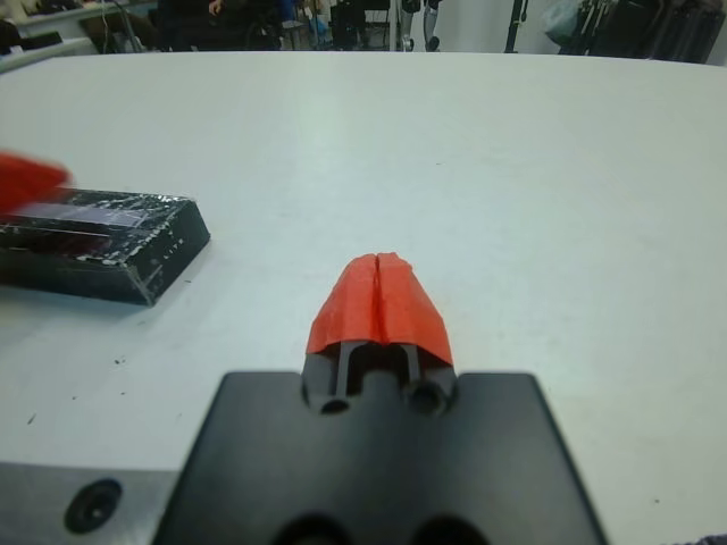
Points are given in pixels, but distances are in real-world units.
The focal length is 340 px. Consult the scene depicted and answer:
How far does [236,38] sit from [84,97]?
1969 millimetres

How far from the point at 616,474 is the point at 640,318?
7.0 centimetres

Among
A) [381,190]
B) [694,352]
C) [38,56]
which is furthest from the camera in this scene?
[38,56]

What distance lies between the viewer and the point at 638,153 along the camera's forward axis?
0.25 metres

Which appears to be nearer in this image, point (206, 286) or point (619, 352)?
point (619, 352)

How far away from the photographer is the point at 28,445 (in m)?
0.11

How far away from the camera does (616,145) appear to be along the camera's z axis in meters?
0.26

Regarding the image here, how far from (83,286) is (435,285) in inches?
6.34

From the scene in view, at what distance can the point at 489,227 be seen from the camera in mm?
187

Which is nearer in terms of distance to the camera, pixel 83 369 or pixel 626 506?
pixel 626 506

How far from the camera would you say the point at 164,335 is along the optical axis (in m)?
0.14

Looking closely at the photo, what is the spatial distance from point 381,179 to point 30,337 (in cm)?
20.1

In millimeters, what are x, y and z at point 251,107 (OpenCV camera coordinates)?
(-128, -195, 352)

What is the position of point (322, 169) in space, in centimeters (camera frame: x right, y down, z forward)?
(-3.8, -9.1, 24.6)

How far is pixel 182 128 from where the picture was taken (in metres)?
0.32

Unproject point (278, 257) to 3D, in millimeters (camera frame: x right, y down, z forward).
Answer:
(-49, -19, 175)

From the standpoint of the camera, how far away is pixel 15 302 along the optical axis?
0.16 meters

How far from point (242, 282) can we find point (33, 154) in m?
0.29

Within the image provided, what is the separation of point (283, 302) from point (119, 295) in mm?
75

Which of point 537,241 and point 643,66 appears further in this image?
point 643,66

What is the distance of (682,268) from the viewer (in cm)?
15.7

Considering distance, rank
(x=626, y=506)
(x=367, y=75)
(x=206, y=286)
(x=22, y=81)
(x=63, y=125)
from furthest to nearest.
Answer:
(x=22, y=81), (x=367, y=75), (x=63, y=125), (x=206, y=286), (x=626, y=506)

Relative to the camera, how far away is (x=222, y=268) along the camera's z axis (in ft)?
0.56
